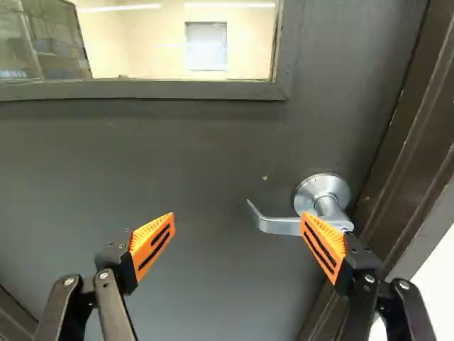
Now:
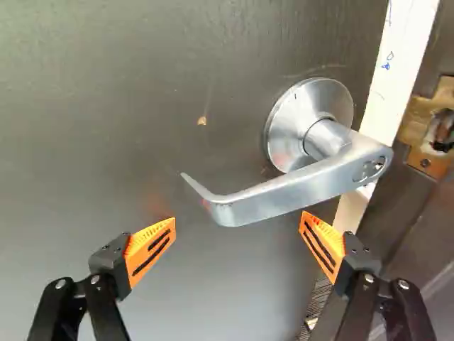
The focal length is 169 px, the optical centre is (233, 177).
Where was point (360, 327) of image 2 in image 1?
on the gripper
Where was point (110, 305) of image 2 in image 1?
on the gripper
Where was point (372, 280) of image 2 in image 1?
on the gripper
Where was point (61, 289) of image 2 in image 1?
on the gripper
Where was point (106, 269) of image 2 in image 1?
on the gripper
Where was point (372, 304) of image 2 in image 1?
on the gripper
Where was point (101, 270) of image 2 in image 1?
on the gripper
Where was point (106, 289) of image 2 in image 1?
on the gripper
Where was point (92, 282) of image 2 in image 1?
on the gripper
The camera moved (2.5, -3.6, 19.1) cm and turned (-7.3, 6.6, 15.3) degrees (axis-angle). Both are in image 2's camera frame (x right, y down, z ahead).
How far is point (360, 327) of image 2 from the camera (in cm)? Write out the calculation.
In image 1: it moves with the camera, so can't triangulate
Estimated depth ~ 7.8 cm
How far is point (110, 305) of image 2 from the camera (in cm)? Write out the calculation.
In image 1: it moves with the camera, so can't triangulate
Estimated depth ~ 8.7 cm
